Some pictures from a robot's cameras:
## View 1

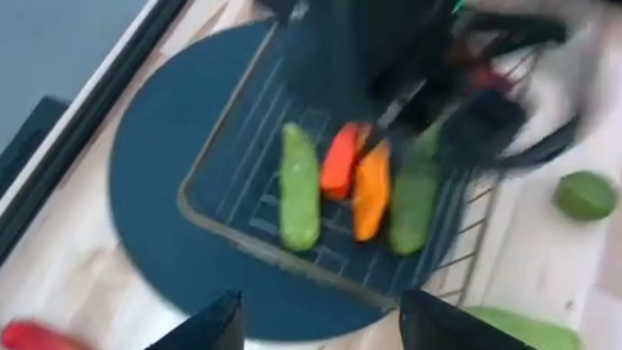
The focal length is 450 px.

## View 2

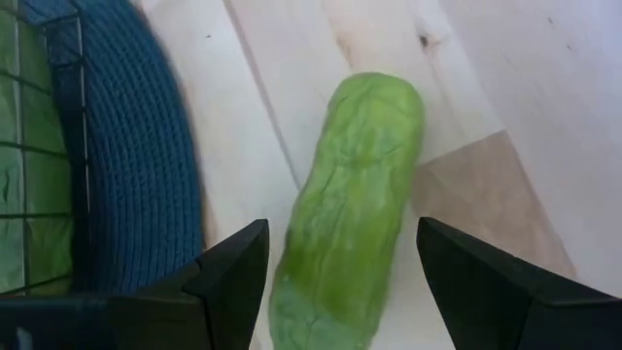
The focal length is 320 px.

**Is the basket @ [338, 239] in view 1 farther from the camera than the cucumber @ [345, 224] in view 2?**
Yes

